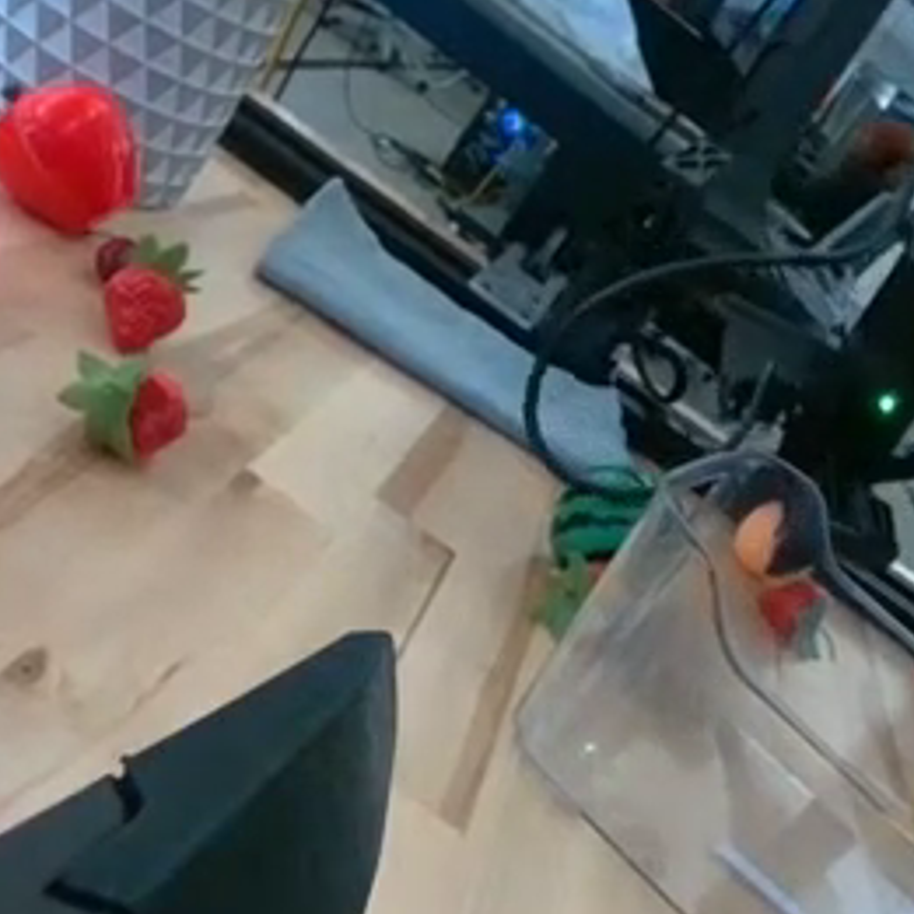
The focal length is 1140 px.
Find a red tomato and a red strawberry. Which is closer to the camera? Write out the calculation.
Red tomato: at (57, 141), depth ≈ 40.3 cm
Red strawberry: at (127, 400), depth ≈ 32.6 cm
Depths: 32.6 < 40.3
Closer to the camera: red strawberry
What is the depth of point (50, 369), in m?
0.33
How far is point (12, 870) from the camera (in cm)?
6.2
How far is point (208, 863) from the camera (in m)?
0.07
